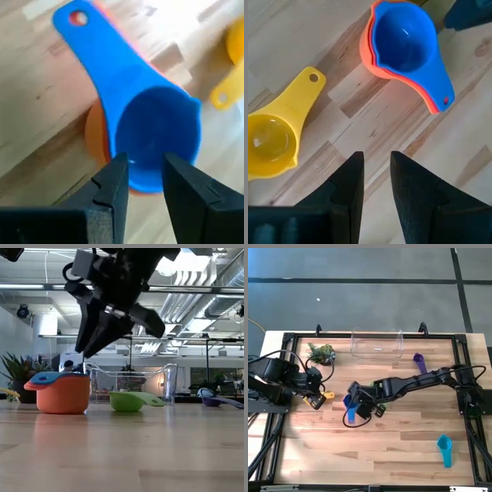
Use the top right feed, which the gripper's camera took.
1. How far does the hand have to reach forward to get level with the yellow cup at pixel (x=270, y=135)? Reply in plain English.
Around 15.0 cm to go.
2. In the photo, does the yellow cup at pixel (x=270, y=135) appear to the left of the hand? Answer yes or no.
Yes.
